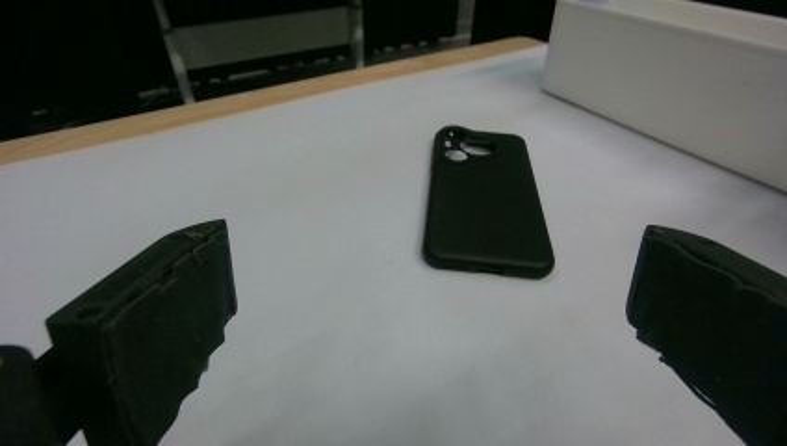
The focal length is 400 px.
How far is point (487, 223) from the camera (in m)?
0.26
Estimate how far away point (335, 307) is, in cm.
21.6
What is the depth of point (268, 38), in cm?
161.8
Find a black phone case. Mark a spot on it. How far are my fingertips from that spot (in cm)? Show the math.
Where the fingertips would meet: pixel (427, 250), depth ≈ 11.4 cm
Black phone case: pixel (487, 236), depth ≈ 24.7 cm
Forward = object depth - fingertip depth = 24.7 - 11.4 = 13.3 cm
Right of the fingertips ≈ 4.8 cm
Down from the fingertips ≈ 0.1 cm
Total distance = sqrt(forward^2 + right^2 + down^2) = sqrt(13.3^2 + 4.8^2 + 0.1^2) = 14.1 cm
